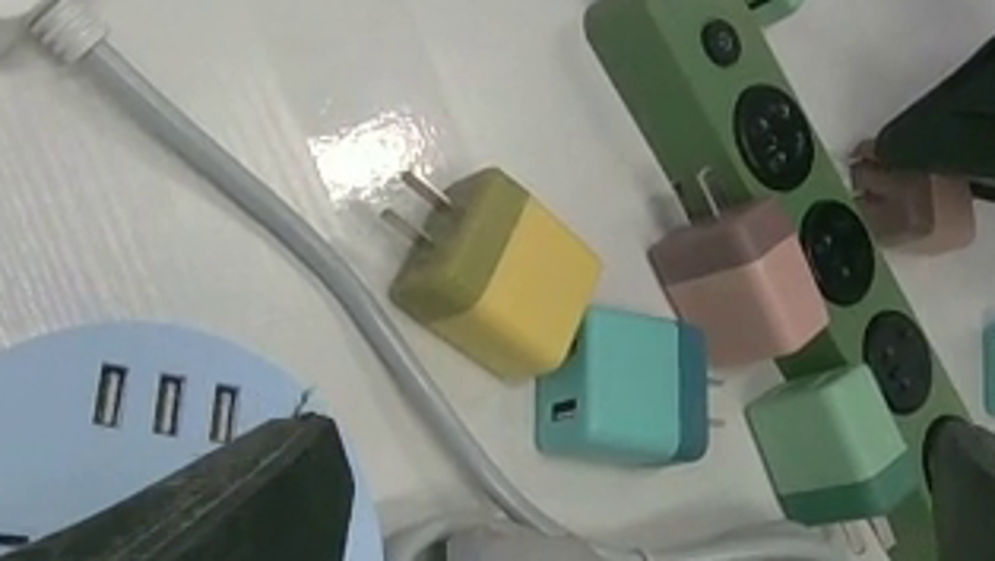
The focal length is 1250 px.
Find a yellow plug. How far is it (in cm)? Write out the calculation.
Pixel: (495, 277)
Opposite edges: (438, 335), (534, 201)
Size in pixels = √((534 - 438)² + (335 - 201)²) = 165 px
Physical size ≈ 4.4 cm
Depth = focal length · physical size / size in pixels = 1250 · 4.4 / 165 = 33.3 cm
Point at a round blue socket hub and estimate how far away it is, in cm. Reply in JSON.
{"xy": [74, 419], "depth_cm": 24.2}
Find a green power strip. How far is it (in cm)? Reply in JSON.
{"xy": [679, 39], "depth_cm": 38.8}
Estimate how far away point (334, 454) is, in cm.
14.3
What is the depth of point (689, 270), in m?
0.386
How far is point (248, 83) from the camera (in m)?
0.314
